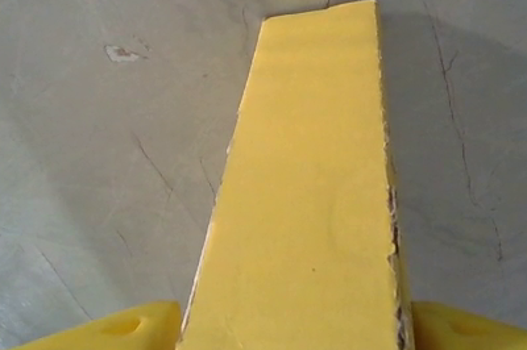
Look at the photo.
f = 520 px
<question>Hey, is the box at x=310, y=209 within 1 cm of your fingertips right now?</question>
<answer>no</answer>
